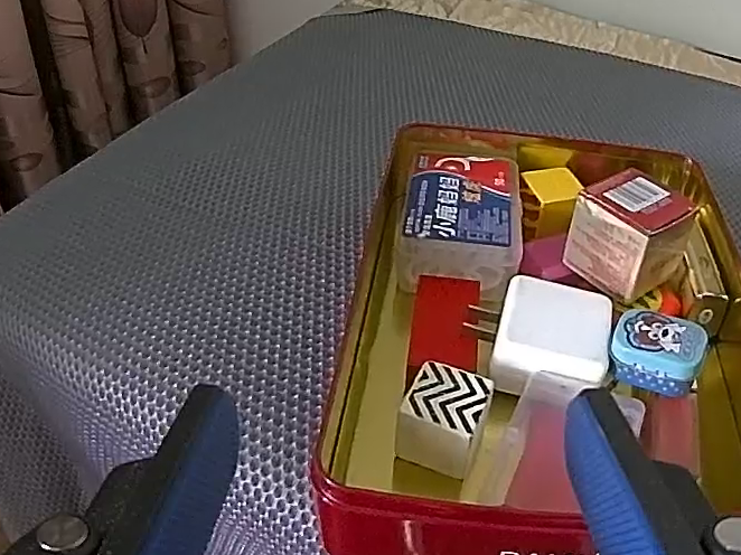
Which object, the black-and-white zigzag block or the red tin at <467, 532>, has more distance to the camera? -> black-and-white zigzag block
Along the viewing direction, how far away is the white charger? Give it in inches. Number only. -> 11.3
What is the distance between the camera and the small blue tin at <656, 349>? Give it in inches. Number only. -> 10.6
Quick check: width of the black-and-white zigzag block? Give it in inches. Number only. -> 1.2
Between the beige box and the blue-labelled case, which is nearer the lens? -> beige box
